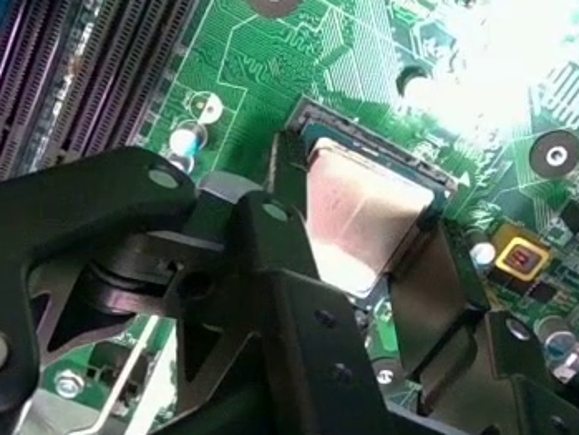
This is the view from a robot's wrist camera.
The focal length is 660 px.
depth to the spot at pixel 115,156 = 109 millimetres.
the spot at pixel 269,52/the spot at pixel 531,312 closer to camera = The spot at pixel 269,52.
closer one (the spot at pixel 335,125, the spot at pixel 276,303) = The spot at pixel 276,303.
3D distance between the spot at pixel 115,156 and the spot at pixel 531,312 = 118 millimetres.
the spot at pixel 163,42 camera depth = 140 millimetres.
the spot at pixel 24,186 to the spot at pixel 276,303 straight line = 39 millimetres.
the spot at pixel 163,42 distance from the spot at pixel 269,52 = 22 millimetres.
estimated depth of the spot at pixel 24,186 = 93 millimetres.
